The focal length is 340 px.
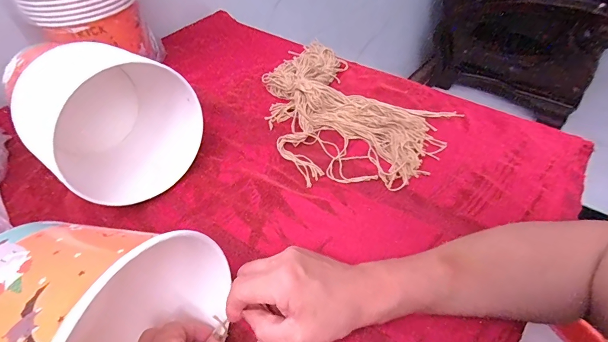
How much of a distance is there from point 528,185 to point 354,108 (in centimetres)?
24.7

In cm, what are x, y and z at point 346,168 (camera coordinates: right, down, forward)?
(5.6, -0.3, 45.4)

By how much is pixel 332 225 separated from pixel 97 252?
243mm

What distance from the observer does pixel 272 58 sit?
66.9 cm

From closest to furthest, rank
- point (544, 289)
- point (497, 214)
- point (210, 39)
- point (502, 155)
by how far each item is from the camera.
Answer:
point (544, 289), point (497, 214), point (502, 155), point (210, 39)

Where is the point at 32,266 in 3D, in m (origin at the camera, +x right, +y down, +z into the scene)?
(-0.166, 0.058, 0.214)

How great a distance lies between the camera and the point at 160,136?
0.42 m

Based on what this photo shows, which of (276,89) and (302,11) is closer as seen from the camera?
(276,89)

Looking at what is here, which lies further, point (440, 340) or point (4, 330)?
point (440, 340)

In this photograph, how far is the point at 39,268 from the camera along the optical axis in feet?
0.69

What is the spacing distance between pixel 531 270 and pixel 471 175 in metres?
0.17

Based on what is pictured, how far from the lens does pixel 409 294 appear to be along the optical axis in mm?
281

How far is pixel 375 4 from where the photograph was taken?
126.7 centimetres

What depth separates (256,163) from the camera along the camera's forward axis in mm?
469

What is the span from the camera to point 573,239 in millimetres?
287

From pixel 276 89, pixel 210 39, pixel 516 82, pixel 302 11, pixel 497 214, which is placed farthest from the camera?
pixel 516 82

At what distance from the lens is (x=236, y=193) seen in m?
0.43

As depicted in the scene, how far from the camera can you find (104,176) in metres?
0.38

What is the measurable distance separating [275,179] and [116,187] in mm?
183

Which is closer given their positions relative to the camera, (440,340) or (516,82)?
(440,340)

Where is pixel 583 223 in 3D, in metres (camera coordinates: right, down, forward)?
(0.244, 0.046, 0.298)

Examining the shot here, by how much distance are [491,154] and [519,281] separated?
0.706 feet

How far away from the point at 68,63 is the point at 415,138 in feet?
1.41
